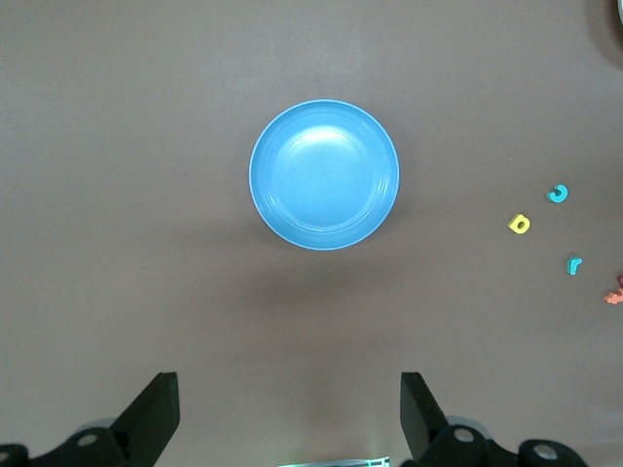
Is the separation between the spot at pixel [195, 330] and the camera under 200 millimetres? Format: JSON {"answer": false}
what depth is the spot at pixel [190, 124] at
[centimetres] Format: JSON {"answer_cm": 49.5}
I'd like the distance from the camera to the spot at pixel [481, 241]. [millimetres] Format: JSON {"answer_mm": 548}
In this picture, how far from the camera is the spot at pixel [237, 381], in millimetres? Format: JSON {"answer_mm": 597}
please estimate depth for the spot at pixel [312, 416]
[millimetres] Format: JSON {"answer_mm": 618}
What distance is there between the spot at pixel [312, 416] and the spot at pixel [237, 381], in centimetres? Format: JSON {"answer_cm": 13.9}
